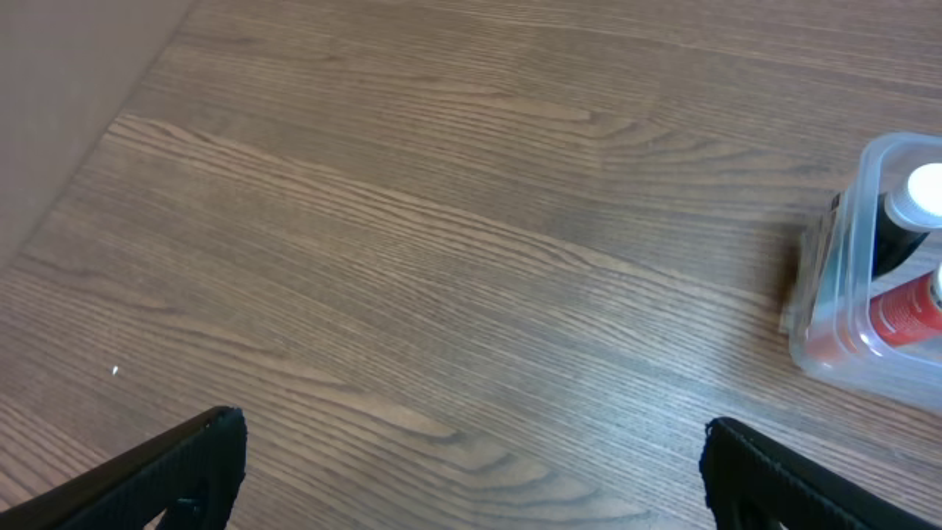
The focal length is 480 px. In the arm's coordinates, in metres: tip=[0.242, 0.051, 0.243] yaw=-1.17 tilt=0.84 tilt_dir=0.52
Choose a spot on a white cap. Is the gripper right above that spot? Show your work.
White cap: pixel (914, 200)
Going straight down, the gripper lands at: (519, 448)
Gap right in the image ~ 0.202 m
Gap up in the image ~ 0.112 m
Image right, in the arm's axes = (cos(yaw), sin(yaw)) = (cos(-1.17), sin(-1.17)) = (0.390, -0.921)
Image up, in the arm's axes = (-sin(yaw), cos(yaw)) = (0.921, 0.390)
Move = gap right * image right + gap up * image up = 0.202 * (0.390, -0.921) + 0.112 * (0.921, 0.390) = (0.182, -0.142) m
Target = tip + move = (0.242, 0.051) + (0.182, -0.142) = (0.424, -0.091) m
Length of the move = sqrt(0.182**2 + (-0.142)**2) = 0.231 m
Lined up (within 0.02 m)? 0.231 >= 0.02, so no
